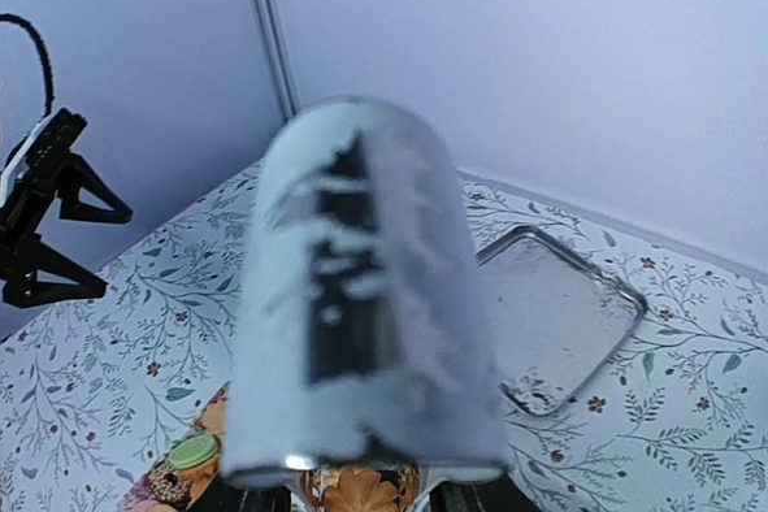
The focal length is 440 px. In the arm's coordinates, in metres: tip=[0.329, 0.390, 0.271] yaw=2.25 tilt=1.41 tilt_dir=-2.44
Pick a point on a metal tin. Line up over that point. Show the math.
Metal tin: pixel (365, 365)
Going straight down, the gripper lands at: (359, 424)
Error right in the image ~ 0.007 m
Error up in the image ~ -0.008 m, after correcting for the viewing angle (in raw pixels, the point is above the landing spot)
Image right, in the arm's axes = (cos(yaw), sin(yaw)) = (cos(2.25), sin(2.25)) = (-0.628, 0.778)
Image up, in the arm's axes = (-sin(yaw), cos(yaw)) = (-0.778, -0.628)
Move = error right * image right + error up * image up = 0.007 * (-0.628, 0.778) + (-0.008) * (-0.778, -0.628) = (0.002, 0.010) m
New position = tip + move = (0.329, 0.390) + (0.002, 0.010) = (0.331, 0.400) m
Distance to move = sqrt(0.002**2 + 0.010**2) = 0.010 m
Lined up to begin with (within 0.02 m)? 0.010 < 0.02, so yes
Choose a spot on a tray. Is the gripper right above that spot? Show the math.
Tray: pixel (564, 313)
Going straight down, the gripper lands at: (359, 424)
Error right in the image ~ 0.167 m
Error up in the image ~ 0.211 m
Image right, in the arm's axes = (cos(yaw), sin(yaw)) = (cos(2.25), sin(2.25)) = (-0.628, 0.778)
Image up, in the arm's axes = (-sin(yaw), cos(yaw)) = (-0.778, -0.628)
Move = error right * image right + error up * image up = 0.167 * (-0.628, 0.778) + 0.211 * (-0.778, -0.628) = (-0.269, -0.003) m
New position = tip + move = (0.329, 0.390) + (-0.269, -0.003) = (0.060, 0.387) m
Distance to move = sqrt((-0.269)**2 + (-0.003)**2) = 0.269 m
Lined up (within 0.02 m)? 0.269 >= 0.02, so no
